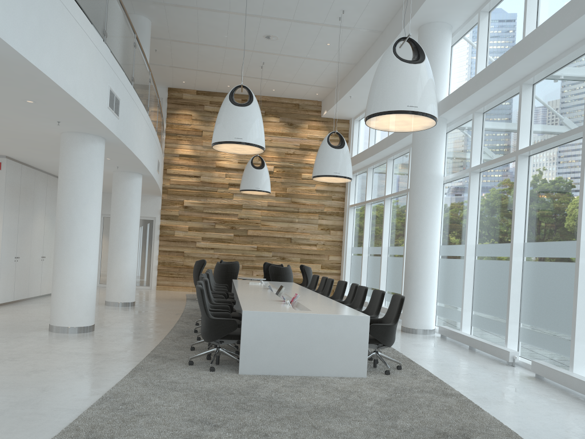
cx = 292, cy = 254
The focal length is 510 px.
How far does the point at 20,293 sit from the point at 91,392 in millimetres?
7880

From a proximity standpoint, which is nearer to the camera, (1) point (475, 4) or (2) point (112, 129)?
(2) point (112, 129)

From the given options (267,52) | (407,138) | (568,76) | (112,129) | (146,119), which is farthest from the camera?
(267,52)

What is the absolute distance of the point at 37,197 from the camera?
12.0 m

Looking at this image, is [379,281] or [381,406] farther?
[379,281]

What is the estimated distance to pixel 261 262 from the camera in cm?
1709

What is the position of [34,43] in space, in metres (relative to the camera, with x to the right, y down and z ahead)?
(-2.50, -2.04, 4.91)

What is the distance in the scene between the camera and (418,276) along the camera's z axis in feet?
32.7

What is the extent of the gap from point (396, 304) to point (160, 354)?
3.13 meters

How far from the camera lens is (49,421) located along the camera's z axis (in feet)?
12.9

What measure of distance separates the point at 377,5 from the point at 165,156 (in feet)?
28.9

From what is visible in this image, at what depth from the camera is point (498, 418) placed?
15.4 ft

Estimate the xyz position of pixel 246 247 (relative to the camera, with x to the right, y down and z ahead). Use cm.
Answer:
(-154, -25, 1701)

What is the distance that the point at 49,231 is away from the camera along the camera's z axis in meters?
12.8

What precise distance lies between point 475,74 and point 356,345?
241 inches

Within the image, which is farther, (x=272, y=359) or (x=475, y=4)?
(x=475, y=4)

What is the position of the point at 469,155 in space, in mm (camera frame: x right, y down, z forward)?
(3407, -1908, 9730)

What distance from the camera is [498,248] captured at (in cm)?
847

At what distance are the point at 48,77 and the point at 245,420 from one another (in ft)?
13.2

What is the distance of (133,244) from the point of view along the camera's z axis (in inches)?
462

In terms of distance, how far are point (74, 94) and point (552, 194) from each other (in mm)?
6374

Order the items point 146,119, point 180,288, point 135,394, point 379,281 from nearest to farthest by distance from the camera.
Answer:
point 135,394 < point 146,119 < point 379,281 < point 180,288

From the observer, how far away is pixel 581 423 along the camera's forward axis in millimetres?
4691
